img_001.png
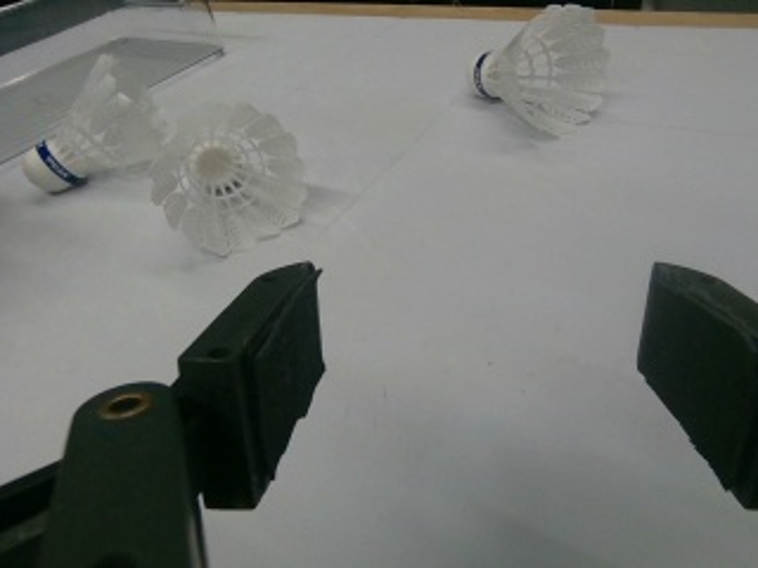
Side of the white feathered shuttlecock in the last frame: left.
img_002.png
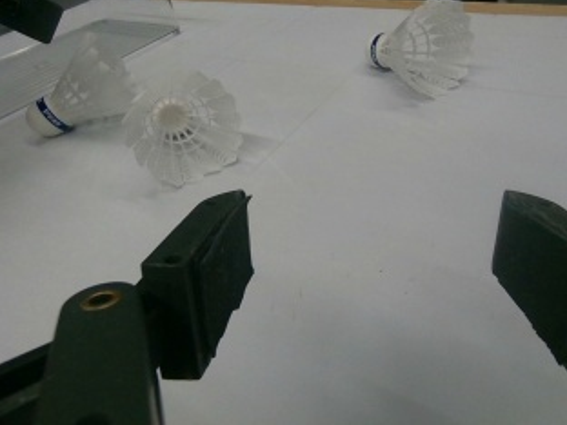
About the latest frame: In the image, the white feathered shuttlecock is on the right.
